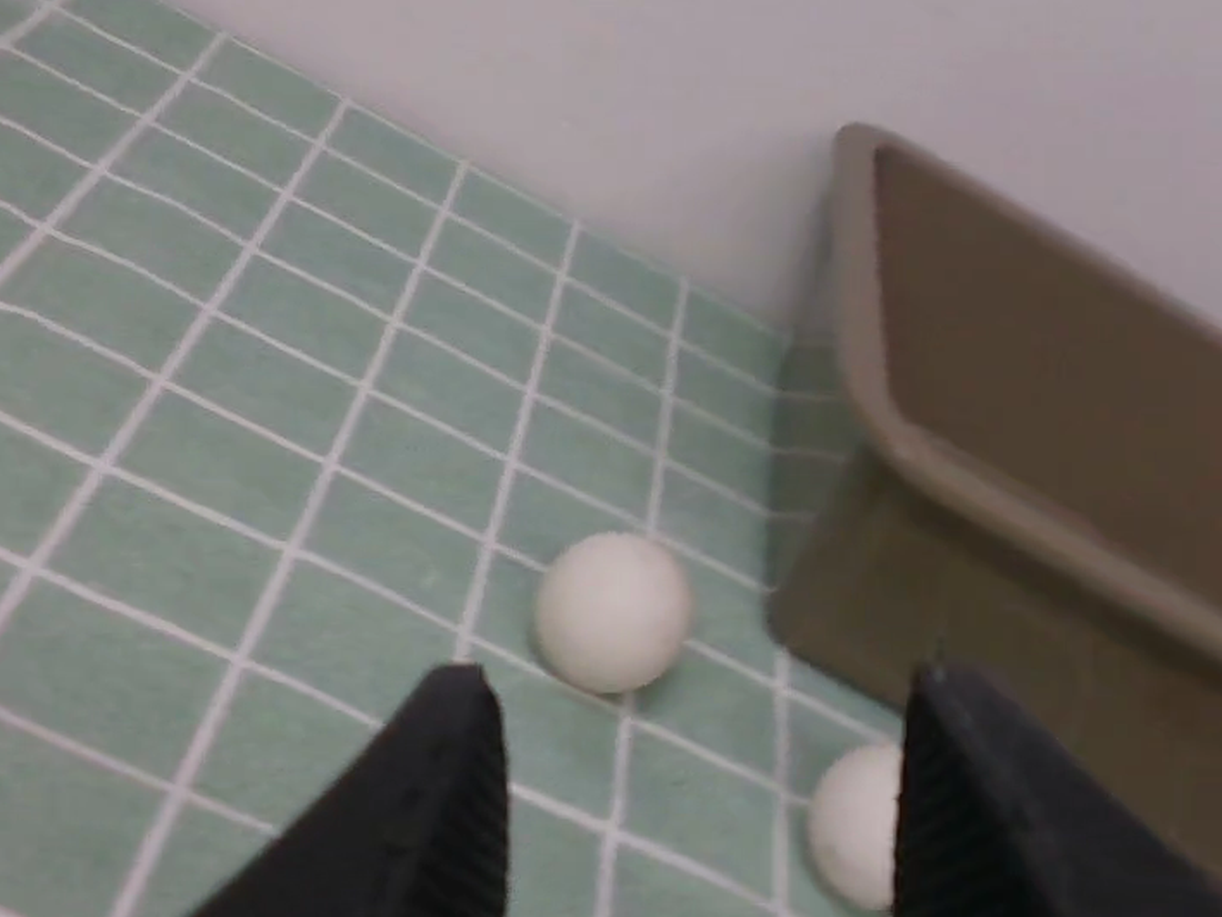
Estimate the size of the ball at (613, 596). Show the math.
True span: about 4.0 cm
Edges: (613, 533), (613, 693)
Apparent span = 693 - 533 = 160 px
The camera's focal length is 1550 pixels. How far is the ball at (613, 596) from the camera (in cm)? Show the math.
Depth = focal length * true span / apparent span = 1550 * 4.0 / 160 = 38.8 cm
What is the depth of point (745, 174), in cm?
59.6
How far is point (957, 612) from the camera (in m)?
0.429
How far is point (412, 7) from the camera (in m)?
0.567
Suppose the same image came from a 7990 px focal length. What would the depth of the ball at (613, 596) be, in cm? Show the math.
Depth = focal length * true span / apparent span = 7990 * 4.0 / 160 = 199.8 cm
